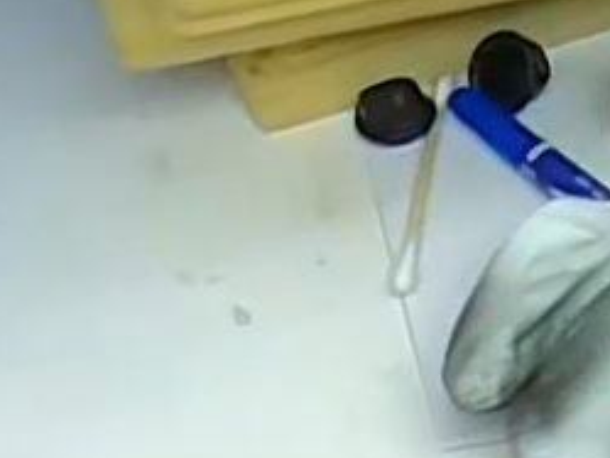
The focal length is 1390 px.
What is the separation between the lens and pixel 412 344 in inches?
11.56

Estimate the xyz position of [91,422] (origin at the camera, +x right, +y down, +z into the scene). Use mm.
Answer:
(-43, 40, 287)

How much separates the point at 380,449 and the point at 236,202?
0.253 ft

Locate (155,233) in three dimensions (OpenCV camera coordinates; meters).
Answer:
(-0.034, 0.001, 0.322)

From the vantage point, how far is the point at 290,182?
331 millimetres

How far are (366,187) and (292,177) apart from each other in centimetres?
1.8

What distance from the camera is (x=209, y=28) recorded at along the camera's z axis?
0.290 meters

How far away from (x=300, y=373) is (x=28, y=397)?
2.22 inches

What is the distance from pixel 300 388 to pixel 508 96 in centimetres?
9.3

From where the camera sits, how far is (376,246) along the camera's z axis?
31.4 centimetres

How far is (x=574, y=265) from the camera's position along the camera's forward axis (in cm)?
26.6

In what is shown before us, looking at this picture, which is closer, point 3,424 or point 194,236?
point 3,424

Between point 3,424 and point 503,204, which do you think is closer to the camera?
point 3,424

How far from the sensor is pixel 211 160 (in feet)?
1.107

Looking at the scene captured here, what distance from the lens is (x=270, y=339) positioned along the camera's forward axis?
11.77 inches

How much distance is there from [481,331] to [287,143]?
9.4 cm

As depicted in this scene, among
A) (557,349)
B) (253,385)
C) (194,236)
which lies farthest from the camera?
(194,236)

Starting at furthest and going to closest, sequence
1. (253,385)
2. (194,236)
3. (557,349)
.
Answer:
1. (194,236)
2. (253,385)
3. (557,349)

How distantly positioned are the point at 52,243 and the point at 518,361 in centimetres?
11.6

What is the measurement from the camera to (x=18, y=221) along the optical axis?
1.064ft

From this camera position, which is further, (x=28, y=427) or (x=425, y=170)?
(x=425, y=170)

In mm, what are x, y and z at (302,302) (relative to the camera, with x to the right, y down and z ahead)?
(-1, 16, 305)

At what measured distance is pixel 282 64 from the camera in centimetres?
33.3
